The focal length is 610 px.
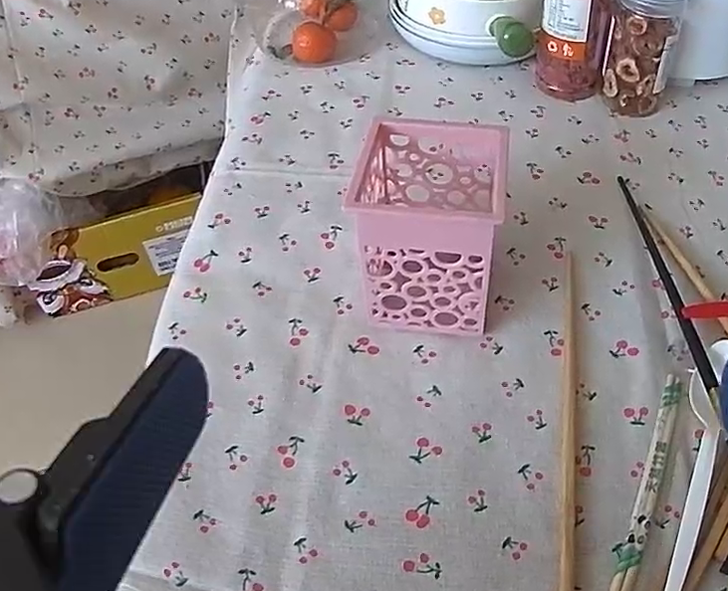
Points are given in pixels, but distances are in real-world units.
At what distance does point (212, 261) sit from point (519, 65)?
33.7 cm

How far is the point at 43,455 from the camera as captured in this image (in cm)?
64.7

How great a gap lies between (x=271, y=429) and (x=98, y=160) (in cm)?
46.4

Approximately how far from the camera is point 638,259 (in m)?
0.38

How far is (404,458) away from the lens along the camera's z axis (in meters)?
0.31

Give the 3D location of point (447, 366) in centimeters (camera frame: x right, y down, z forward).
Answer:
(4.6, 4.0, 34.2)

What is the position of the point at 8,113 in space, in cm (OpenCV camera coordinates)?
(-41.5, -18.2, 59.5)

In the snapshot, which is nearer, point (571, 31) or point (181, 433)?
point (181, 433)

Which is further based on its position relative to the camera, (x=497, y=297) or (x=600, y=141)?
(x=600, y=141)

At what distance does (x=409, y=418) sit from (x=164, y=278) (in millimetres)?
548

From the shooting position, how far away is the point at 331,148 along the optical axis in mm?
463

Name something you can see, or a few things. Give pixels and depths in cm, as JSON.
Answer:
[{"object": "pink perforated utensil holder", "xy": [426, 233], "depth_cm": 29.3}, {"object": "single chopstick", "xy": [569, 432], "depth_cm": 30.2}]

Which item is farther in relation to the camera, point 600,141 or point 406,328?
point 600,141

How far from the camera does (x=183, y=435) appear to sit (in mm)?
104

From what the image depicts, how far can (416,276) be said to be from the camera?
1.050 ft

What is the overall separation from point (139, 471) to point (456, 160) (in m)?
0.28

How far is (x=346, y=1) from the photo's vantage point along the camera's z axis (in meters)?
0.54

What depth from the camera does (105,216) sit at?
0.72 m
